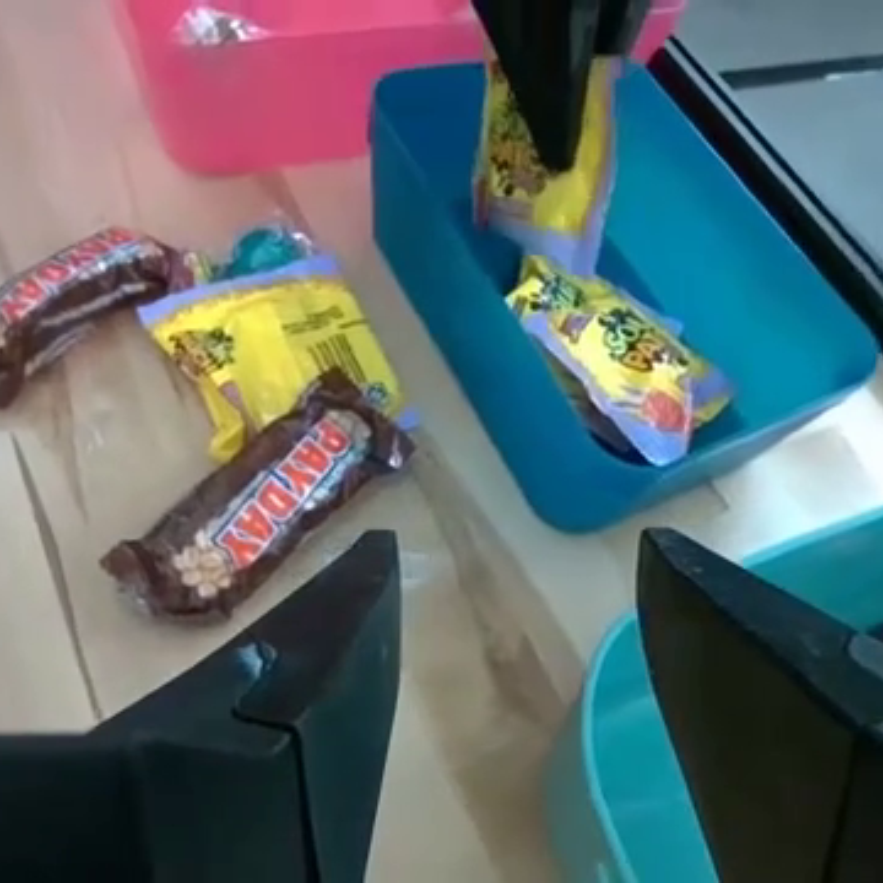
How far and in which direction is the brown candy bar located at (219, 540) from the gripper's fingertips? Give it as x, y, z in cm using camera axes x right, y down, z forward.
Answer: (-8.4, 1.2, 13.2)
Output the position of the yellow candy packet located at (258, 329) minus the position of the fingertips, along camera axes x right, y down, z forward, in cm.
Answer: (-8.6, -5.8, 18.4)
